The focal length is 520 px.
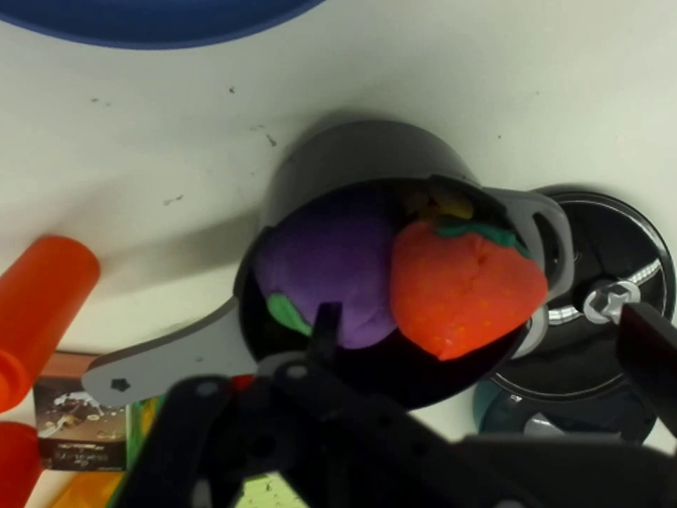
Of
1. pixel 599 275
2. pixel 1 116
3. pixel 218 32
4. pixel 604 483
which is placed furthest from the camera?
pixel 599 275

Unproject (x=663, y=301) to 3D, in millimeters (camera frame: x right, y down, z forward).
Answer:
(181, 27, 275)

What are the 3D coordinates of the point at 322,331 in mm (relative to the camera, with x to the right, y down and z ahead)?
(-4, 20, 137)

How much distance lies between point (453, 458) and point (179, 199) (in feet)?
0.70

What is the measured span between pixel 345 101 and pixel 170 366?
0.14 m

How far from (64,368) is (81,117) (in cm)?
13.5

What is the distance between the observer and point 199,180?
0.26 meters

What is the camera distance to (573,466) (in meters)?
0.09

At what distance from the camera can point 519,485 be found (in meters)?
0.08

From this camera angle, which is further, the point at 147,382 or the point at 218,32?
the point at 147,382

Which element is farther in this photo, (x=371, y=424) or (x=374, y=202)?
(x=374, y=202)

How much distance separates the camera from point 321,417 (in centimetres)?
9.6

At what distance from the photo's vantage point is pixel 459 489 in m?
0.07

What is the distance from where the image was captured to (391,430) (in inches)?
3.51

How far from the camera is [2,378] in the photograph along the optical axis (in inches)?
7.61

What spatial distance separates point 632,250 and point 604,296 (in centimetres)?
3.5

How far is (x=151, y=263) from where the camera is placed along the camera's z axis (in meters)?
0.28
